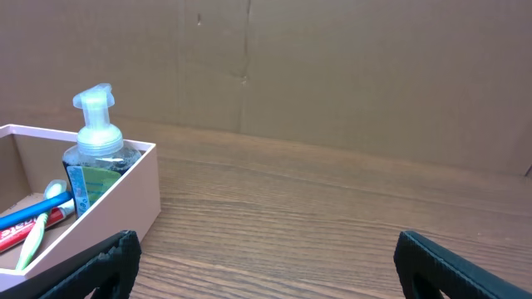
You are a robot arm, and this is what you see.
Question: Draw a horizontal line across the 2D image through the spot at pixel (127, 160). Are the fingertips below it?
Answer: Yes.

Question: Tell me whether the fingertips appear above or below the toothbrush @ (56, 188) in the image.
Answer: In the image, the fingertips are below the toothbrush @ (56, 188).

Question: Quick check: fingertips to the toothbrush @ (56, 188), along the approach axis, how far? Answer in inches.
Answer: Looks like 8.2 inches.

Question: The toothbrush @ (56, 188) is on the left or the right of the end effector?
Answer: That's left.

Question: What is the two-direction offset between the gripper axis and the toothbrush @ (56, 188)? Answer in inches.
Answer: It's 10.3 inches left and 4.4 inches down.

